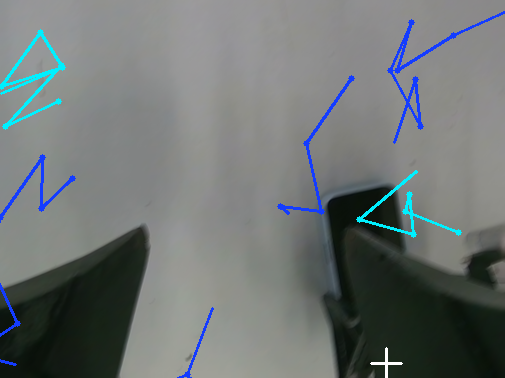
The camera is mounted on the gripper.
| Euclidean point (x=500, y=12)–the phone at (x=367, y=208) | 26 cm. |
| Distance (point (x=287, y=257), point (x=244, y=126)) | 13 cm. |
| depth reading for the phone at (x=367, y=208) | 33 cm. |
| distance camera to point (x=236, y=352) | 31 cm. |
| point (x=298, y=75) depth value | 31 cm. |
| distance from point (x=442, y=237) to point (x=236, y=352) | 24 cm. |
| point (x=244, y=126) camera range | 30 cm. |
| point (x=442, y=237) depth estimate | 35 cm. |
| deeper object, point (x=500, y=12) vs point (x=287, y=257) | Point (x=500, y=12). |
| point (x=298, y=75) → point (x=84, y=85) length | 18 cm. |
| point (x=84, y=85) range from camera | 26 cm. |
